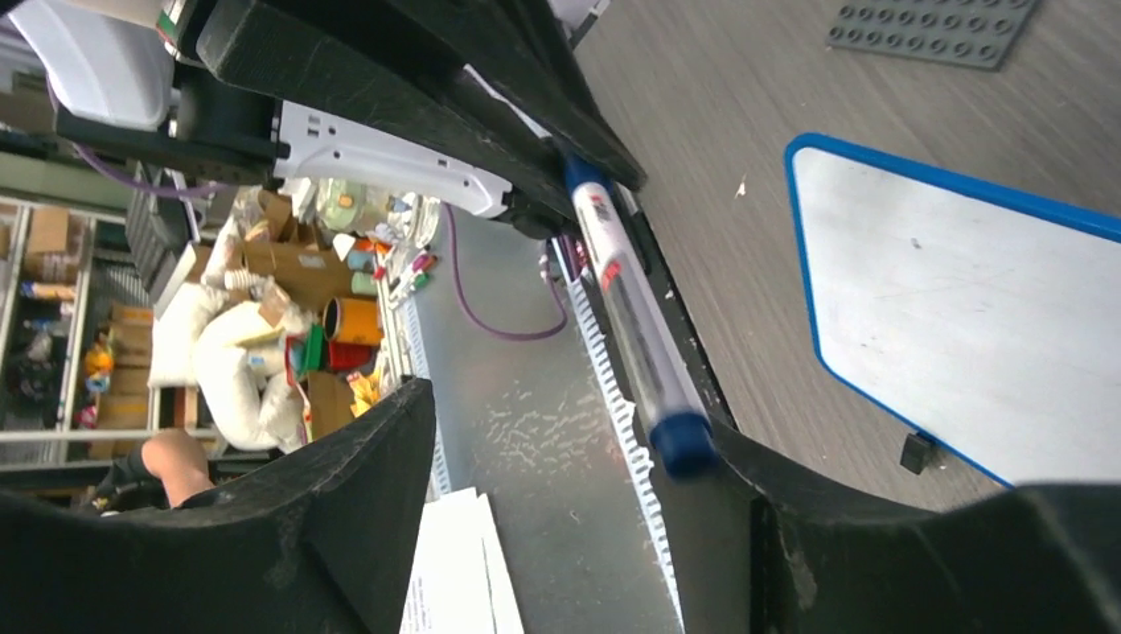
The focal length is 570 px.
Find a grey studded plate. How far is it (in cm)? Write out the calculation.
Position in the image: (951, 32)
Edge pixels: (828, 35), (1018, 35)
Size in pixels = 1018 − 828 = 190 px
Real size ≈ 12.6 cm
Depth = focal length × real size / size in pixels = 570 × 12.6 / 190 = 37.8 cm
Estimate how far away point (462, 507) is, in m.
0.780
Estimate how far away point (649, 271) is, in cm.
58.0
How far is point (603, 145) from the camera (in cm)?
17.2
